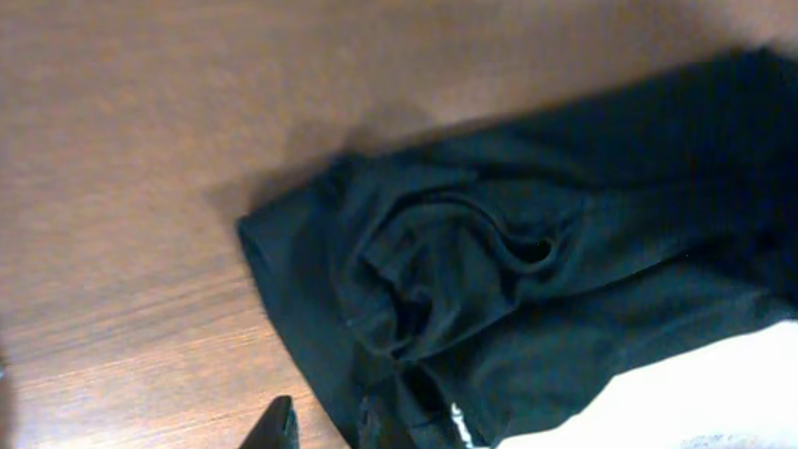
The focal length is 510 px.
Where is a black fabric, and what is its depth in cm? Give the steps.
Location: (496, 264)
Endpoints: (524, 119), (597, 390)
Size in the image = √((597 - 524)² + (390 - 119)²) = 281 px
True size ≈ 19.2 cm
Depth = focal length × true size / size in the image = 510 × 19.2 / 281 = 34.8 cm
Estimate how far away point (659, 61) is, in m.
0.35
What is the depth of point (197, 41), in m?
0.31
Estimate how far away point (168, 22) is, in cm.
30.6
